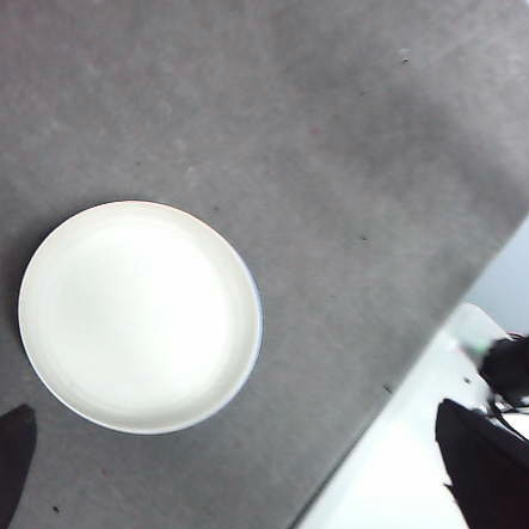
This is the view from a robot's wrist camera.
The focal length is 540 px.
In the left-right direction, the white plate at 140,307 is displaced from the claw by 8.8 centimeters left.
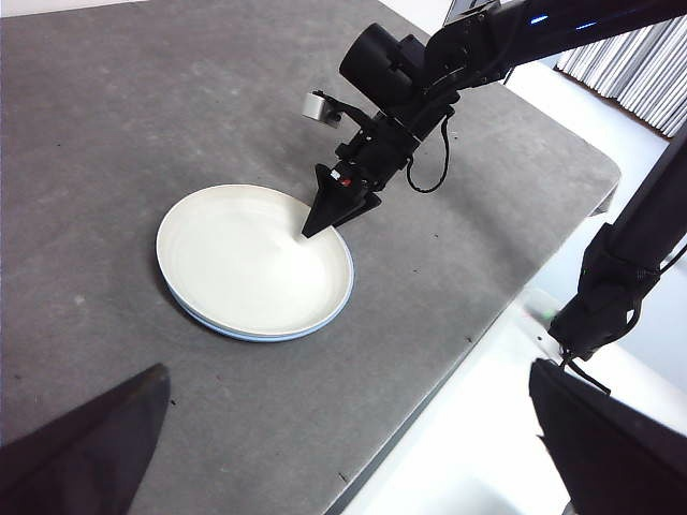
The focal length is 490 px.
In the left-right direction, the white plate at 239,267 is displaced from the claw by 12.1 centimeters left.
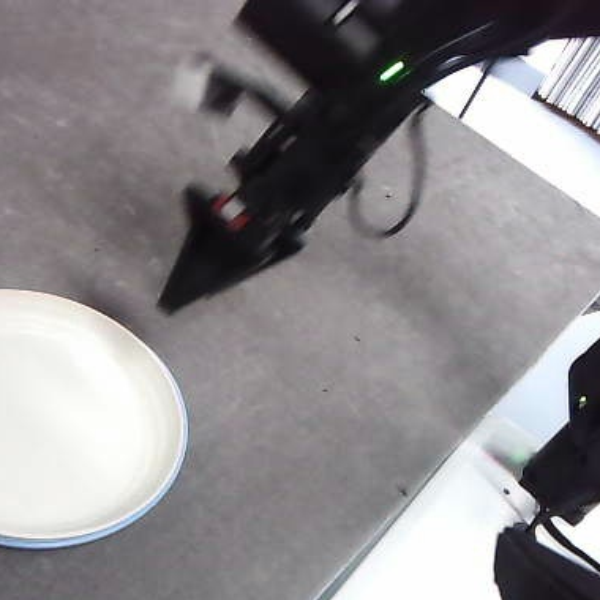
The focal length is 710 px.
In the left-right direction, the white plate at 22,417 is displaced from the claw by 14.4 centimeters left.
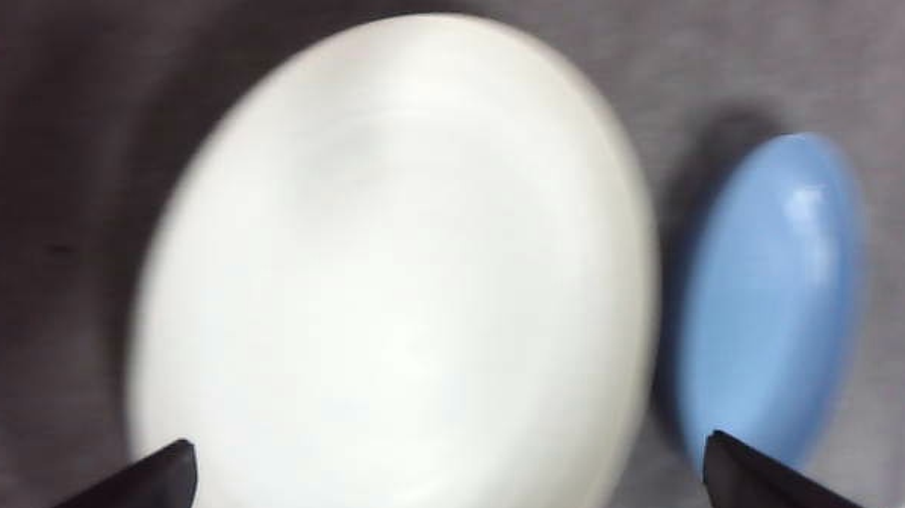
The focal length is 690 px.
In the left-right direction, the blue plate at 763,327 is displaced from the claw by 18.1 centimeters right.
